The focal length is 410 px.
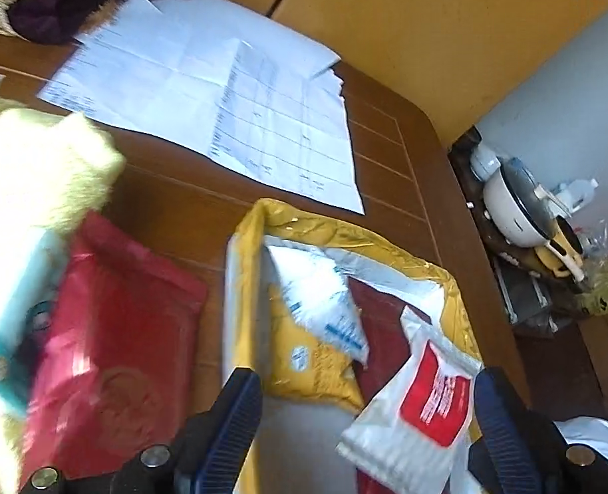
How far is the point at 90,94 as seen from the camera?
10.91 inches

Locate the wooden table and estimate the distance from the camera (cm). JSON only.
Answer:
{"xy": [176, 191], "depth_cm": 27.3}

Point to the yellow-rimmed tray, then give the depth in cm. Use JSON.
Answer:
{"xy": [245, 297], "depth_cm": 19.6}

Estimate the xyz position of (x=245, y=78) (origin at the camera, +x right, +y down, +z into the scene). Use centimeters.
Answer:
(-6.4, -17.2, 39.5)

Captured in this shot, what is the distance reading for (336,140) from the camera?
42.3 centimetres

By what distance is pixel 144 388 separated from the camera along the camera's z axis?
168mm

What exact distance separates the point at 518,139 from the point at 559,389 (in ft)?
4.368

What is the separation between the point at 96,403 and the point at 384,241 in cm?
21.9

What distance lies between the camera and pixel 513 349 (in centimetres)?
39.2

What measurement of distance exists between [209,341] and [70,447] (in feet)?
0.355

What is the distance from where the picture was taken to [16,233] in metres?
0.152

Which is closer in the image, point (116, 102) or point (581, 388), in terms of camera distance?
point (116, 102)

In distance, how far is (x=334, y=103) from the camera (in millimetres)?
473

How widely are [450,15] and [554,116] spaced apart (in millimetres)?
1149

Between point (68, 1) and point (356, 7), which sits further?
point (356, 7)

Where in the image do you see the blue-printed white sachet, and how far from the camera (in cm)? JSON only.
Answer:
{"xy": [322, 297], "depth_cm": 20.8}

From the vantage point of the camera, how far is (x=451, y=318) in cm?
31.3

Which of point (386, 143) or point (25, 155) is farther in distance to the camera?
point (386, 143)

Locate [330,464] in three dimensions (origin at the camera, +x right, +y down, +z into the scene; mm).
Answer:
(12, 125, 214)

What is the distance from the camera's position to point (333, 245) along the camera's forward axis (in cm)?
28.1
